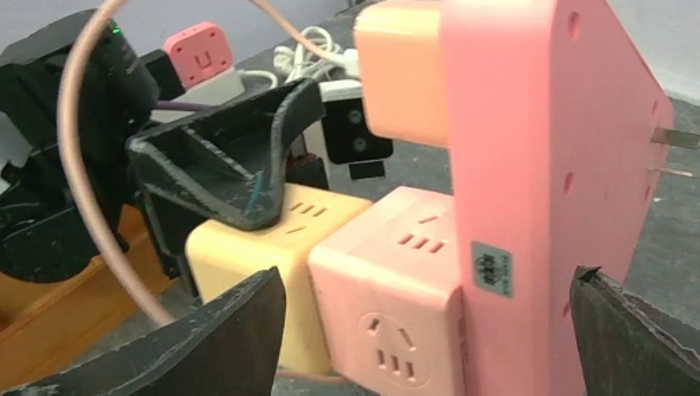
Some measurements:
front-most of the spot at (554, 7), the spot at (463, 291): The spot at (554, 7)
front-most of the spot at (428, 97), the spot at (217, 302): The spot at (217, 302)
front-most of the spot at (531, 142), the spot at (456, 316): The spot at (531, 142)
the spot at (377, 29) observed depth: 0.174 m
